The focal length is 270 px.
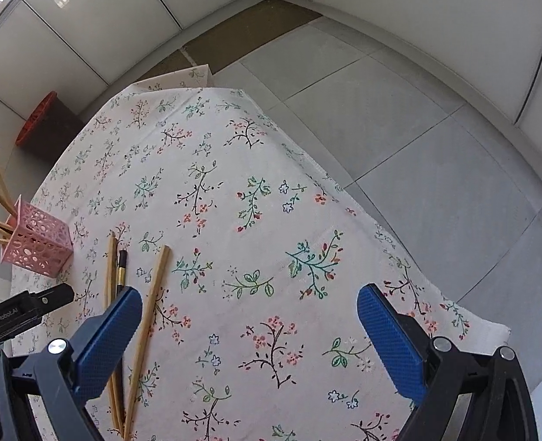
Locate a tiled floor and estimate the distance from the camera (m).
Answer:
(429, 123), 0.492 m

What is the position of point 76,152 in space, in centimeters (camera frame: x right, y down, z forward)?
(-36.3, -12.9, 39.8)

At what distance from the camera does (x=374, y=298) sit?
0.099 meters

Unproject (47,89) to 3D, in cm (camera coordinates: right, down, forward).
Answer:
(-94.1, -56.0, 74.4)

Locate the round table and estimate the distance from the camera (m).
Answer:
[299, 197], 0.229 m

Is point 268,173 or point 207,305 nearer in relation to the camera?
point 207,305

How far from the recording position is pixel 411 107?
1.710ft

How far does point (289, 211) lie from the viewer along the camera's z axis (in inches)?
9.00

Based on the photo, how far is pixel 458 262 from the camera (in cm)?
38.6

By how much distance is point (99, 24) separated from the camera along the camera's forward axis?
0.677m

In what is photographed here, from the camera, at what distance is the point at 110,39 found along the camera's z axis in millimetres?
753

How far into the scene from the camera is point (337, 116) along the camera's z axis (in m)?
0.575

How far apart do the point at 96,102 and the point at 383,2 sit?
1185 mm

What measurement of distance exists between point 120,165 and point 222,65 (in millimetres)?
649

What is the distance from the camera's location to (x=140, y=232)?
27.8 cm

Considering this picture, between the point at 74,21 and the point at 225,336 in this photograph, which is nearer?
the point at 225,336

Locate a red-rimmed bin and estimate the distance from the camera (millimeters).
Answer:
(42, 123), 640 millimeters

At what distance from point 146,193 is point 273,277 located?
7.50 inches

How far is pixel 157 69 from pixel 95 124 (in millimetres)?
743

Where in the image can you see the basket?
(37, 241)
